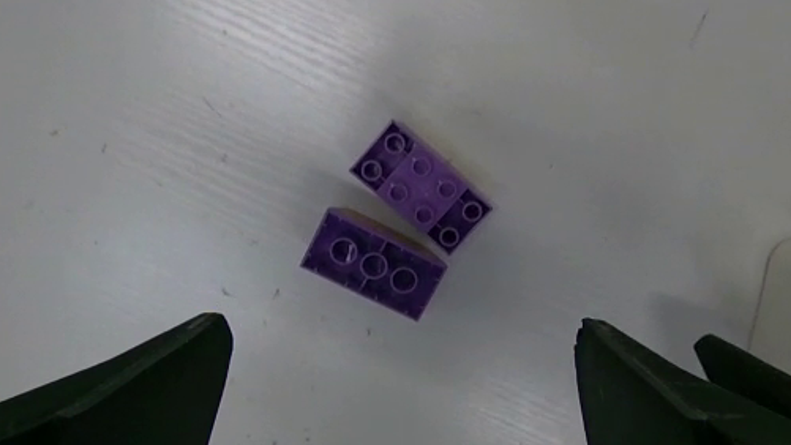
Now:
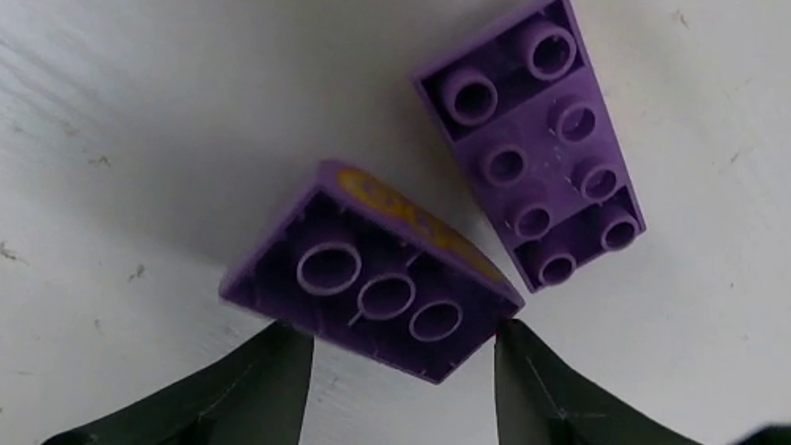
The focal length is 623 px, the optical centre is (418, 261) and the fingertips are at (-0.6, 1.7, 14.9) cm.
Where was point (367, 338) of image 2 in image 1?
[372, 292]
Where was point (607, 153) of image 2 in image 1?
[445, 175]
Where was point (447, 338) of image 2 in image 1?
[413, 291]
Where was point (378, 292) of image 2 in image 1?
[369, 263]
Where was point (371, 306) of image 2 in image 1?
[368, 271]
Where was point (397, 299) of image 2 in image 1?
[375, 265]
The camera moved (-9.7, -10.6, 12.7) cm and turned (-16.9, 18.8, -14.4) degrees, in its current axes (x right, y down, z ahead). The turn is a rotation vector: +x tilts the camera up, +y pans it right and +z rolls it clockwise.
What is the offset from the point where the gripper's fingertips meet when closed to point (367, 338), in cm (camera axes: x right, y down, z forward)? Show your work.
In image 1: (372, 292)
Lens distortion: small
Corrected for the turn = (372, 292) rotated by (16.9, -18.8, 14.4) degrees = (166, 58)
Shift in y = 58 − 338 = -280 px
Pixels from centre = 58 − 261 = -203 px
Depth = (focal length × move down − pixels from centre × move ahead) / shift = (623 × (-10.6) − (-203) × 12.7) / (-280) = (-6603.8 − (-2578.1)) / (-280) = -4025.7 / (-280) = 14.4 cm
Right of the camera = (x − centre x) × depth / focal length = (367 − 418) × 14.4 / 623 = -1.2 cm
Down from the camera = (y − centre y) × depth / focal length = (338 − 261) × 14.4 / 623 = 1.8 cm
From the fingertips = (right, down, depth) − fingertips = (-1.2, 1.8, 14.4) − (-0.6, 1.7, 14.9) = (-0.6, 0.1, -0.5) cm
Between the fingers? yes
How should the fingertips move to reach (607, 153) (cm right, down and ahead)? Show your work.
In image 1: (445, 175)
Lens distortion: small
Corrected for the turn = (445, 175) rotated by (16.9, -18.8, 14.4) degrees = (279, -50)
Shift in x = 279 − 607 = -328 px
Pixels from centre = 279 − 418 = -139 px
Depth = (focal length × move right − pixels from centre × move ahead) / shift = (623 × (-9.7) − (-139) × 12.7) / (-328) = (-6043.1 − (-1765.3)) / (-328) = -4277.8 / (-328) = 13.0 cm
Right of the camera = (x − centre x) × depth / focal length = (607 − 418) × 13.0 / 623 = 3.9 cm
Down from the camera = (y − centre y) × depth / focal length = (153 − 261) × 13.0 / 623 = -2.3 cm
From the fingertips = (right, down, depth) − fingertips = (3.9, -2.3, 13.0) − (-0.6, 1.7, 14.9) = (4.5, -4.0, -1.9) cm
Between the fingers? no
